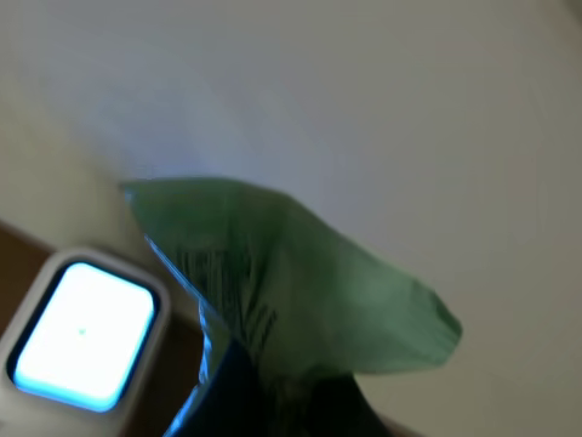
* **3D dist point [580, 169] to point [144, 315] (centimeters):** 29.1
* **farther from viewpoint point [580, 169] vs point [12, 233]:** point [12, 233]
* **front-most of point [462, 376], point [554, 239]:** point [554, 239]
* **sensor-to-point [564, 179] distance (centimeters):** 23.6
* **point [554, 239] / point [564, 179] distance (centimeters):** 5.1
